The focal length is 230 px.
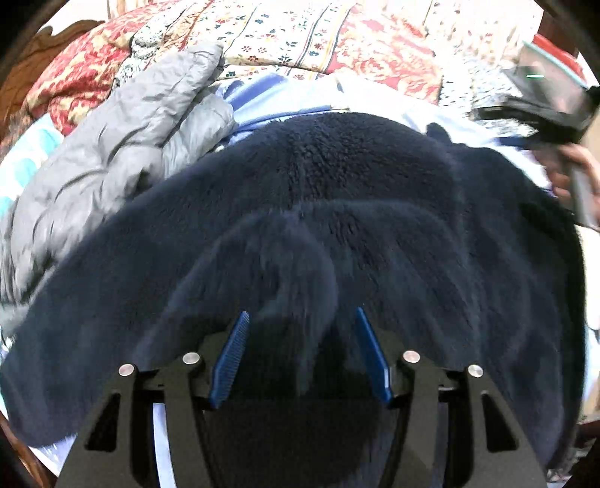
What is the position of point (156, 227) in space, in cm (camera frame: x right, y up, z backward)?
(-11.5, 2.3, -15.7)

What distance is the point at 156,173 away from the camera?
0.211 m

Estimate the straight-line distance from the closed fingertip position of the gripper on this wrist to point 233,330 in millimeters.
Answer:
47

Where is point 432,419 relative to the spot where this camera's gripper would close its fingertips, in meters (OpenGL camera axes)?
(0.036, -0.010, 0.087)

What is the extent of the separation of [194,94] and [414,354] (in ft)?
1.078

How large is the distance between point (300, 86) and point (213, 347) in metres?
0.384

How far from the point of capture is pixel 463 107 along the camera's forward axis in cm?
32.4

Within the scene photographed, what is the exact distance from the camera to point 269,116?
29.0cm

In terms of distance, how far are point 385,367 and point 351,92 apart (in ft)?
1.280

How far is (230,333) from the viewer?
0.091 metres

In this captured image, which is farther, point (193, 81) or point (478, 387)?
point (193, 81)

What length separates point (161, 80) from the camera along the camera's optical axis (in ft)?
0.620

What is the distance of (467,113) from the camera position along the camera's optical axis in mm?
329

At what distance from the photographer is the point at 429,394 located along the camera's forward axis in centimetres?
5.3

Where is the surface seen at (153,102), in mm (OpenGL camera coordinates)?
(-176, 184, -188)

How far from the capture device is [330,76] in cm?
30.9

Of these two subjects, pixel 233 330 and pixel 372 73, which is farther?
pixel 372 73

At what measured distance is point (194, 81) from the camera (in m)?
0.204

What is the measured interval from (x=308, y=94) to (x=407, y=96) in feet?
0.653

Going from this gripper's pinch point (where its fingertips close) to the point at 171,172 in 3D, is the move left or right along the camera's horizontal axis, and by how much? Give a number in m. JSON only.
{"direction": "left", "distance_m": 0.153}

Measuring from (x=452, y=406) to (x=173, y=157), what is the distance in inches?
12.43

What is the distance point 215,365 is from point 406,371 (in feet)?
0.219

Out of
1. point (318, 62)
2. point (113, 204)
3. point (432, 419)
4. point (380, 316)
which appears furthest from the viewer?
point (318, 62)

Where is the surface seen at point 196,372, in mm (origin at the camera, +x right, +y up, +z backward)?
(-36, -40, -66)

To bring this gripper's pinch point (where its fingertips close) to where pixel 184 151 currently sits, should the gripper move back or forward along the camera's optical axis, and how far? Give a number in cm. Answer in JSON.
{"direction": "forward", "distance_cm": 10.1}

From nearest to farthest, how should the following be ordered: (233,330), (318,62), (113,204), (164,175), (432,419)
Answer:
(432,419), (233,330), (113,204), (164,175), (318,62)

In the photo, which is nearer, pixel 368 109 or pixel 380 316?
pixel 380 316
